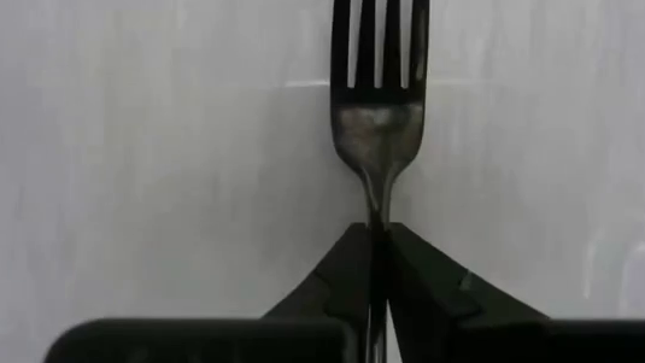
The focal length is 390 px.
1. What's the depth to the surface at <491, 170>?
11.5 cm
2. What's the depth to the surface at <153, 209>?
11.2 cm
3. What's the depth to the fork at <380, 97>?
10.2 cm
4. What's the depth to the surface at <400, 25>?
10.7 cm
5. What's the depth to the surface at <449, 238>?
11.7 cm
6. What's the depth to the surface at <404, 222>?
11.6 cm
